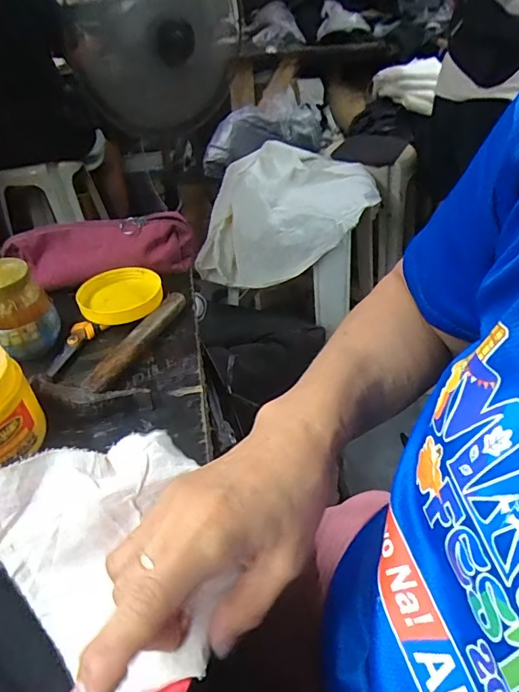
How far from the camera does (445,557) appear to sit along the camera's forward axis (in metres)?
0.212

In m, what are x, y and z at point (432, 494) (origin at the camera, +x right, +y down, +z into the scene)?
(0.082, 0.071, 0.224)

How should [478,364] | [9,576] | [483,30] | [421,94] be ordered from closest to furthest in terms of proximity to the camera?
[478,364] < [9,576] < [483,30] < [421,94]

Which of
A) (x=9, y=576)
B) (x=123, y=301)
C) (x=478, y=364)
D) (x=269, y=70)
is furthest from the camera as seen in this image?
(x=269, y=70)

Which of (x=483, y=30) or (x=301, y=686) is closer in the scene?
(x=301, y=686)

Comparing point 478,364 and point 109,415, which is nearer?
point 478,364

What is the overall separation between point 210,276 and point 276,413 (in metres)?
1.033

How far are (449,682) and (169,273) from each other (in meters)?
0.502

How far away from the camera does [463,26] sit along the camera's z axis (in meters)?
0.990

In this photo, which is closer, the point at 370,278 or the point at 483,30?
the point at 483,30

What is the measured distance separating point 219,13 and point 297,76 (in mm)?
344

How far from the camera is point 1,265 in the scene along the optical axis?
0.455 metres

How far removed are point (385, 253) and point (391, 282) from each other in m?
1.112

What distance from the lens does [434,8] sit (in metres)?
1.506

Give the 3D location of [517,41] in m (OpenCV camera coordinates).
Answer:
(0.530, -0.624, 0.964)

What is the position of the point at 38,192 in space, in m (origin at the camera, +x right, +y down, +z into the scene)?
(-0.769, -0.534, 1.640)

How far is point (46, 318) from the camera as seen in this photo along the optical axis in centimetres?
48.1

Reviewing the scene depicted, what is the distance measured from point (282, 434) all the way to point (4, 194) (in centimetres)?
167.2

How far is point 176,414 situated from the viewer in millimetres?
424

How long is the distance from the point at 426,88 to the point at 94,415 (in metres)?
1.344

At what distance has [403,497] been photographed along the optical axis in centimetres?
24.7

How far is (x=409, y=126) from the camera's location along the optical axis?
1450 mm

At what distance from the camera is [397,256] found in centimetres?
145.9
